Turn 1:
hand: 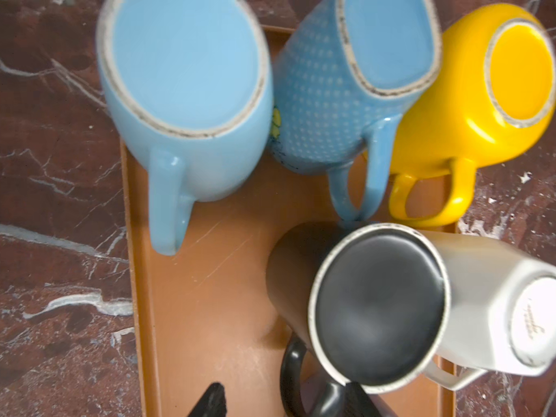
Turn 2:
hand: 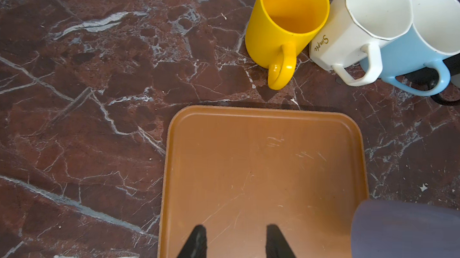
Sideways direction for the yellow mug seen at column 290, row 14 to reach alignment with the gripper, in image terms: left.
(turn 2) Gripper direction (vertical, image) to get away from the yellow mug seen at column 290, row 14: down.
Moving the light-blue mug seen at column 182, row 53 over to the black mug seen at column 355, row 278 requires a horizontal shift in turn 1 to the right.
